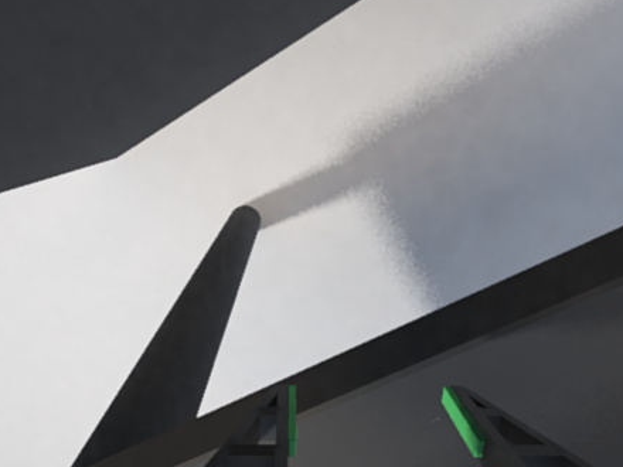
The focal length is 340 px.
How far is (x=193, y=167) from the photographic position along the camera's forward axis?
0.91 metres

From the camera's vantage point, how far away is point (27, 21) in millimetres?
202

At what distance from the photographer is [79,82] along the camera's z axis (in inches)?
12.80

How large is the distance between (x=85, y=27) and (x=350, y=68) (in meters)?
0.69

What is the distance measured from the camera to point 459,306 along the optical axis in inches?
6.33

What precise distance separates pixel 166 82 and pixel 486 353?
0.53 m

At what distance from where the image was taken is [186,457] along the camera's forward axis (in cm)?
16.5

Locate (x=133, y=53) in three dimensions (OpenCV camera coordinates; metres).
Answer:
(-0.180, -0.182, 0.334)

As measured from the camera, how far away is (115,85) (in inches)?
15.26

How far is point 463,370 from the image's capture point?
0.14 metres

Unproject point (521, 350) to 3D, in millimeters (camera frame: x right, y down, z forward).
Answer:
(84, 47, 142)

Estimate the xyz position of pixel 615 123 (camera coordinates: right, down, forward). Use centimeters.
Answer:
(77.9, -28.3, 90.7)

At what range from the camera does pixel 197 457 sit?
16.2 centimetres

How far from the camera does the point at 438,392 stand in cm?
14.8
